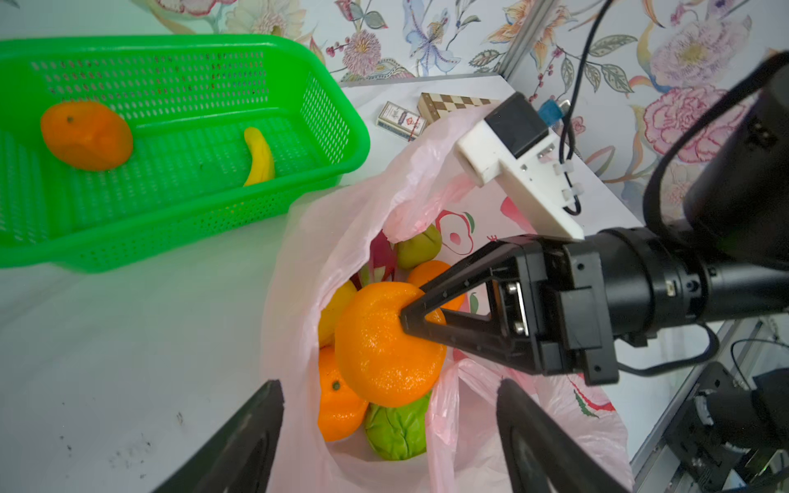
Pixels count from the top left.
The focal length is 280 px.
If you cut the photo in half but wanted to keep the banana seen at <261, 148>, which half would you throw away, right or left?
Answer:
right
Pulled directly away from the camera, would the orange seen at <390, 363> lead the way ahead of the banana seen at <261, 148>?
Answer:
no
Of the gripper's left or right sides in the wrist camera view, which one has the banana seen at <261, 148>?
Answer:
left
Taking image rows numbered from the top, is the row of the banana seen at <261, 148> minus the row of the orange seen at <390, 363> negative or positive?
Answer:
negative
